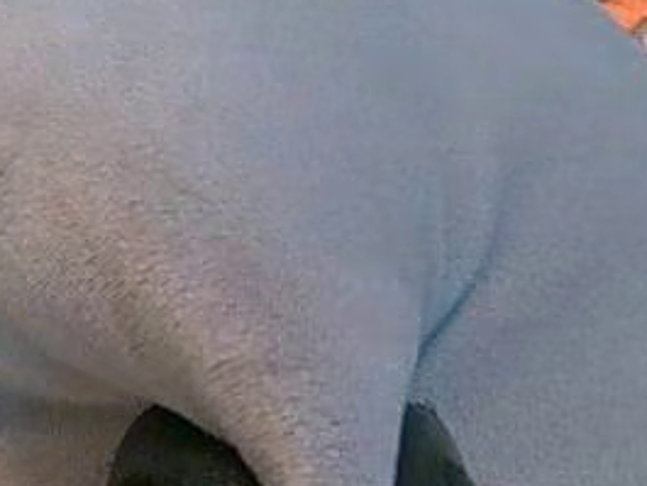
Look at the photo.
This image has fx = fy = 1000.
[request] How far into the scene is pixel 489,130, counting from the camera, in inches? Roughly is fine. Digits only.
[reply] 5
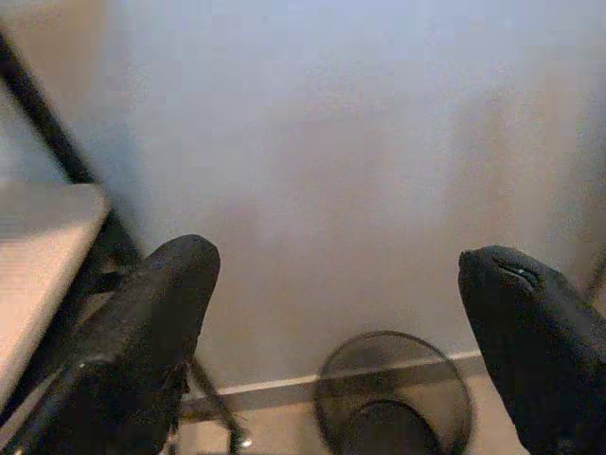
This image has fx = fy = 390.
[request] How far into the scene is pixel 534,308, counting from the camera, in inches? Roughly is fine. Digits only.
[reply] 3
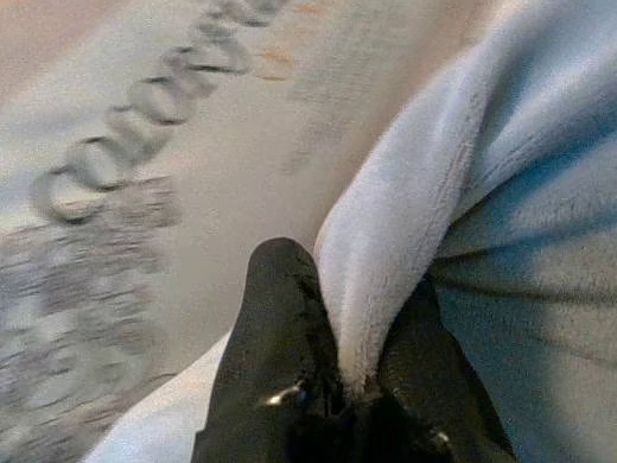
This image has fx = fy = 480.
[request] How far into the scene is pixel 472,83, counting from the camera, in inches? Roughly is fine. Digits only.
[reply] 3
